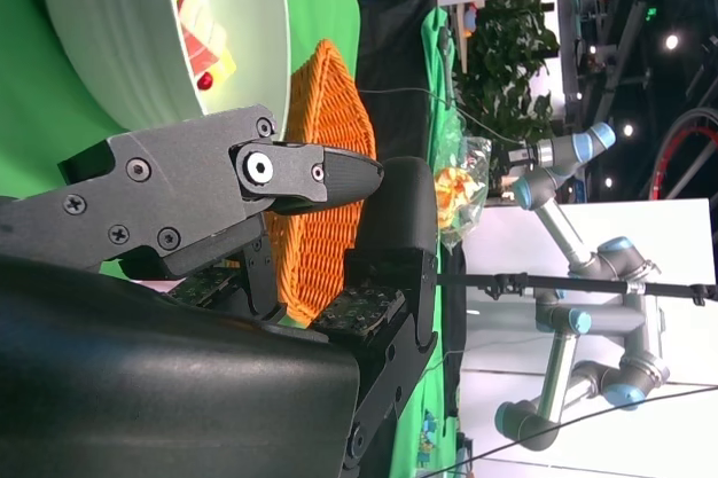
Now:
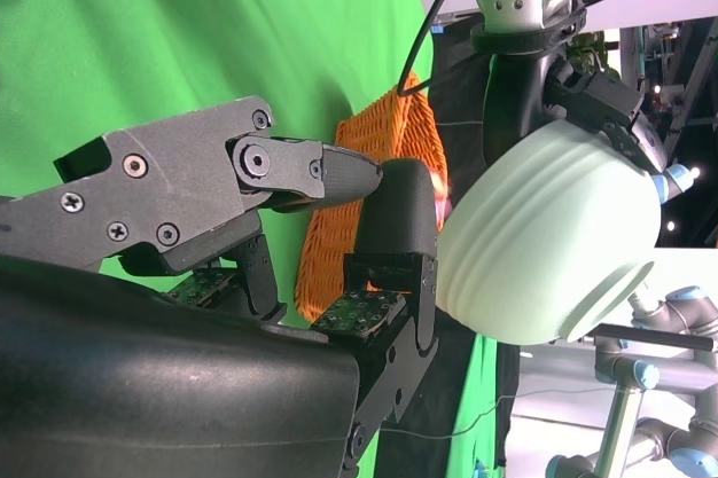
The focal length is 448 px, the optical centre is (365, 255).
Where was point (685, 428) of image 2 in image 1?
[616, 366]
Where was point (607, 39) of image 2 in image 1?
[543, 0]
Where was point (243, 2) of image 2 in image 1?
out of view
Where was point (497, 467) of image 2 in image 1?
[447, 417]
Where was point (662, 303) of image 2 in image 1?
[594, 254]
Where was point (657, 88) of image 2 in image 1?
[593, 49]
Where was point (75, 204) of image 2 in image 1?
on the gripper
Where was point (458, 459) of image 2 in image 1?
[407, 411]
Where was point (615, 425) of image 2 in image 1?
[554, 370]
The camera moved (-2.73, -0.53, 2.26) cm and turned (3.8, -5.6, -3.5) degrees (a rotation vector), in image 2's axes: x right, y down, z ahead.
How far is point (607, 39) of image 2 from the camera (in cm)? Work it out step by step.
In image 1: (543, 0)
Lens distortion: small
Corrected for the turn = (543, 0) rotated by (-3.8, 5.6, 3.5) degrees = (603, 40)
Parallax in x = 603 − 607 = -4 px, too small to triangulate
Estimated depth ≈ 419.5 cm
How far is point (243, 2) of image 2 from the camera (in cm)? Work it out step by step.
In image 1: out of view, so can't triangulate
Estimated depth ≈ 32.4 cm
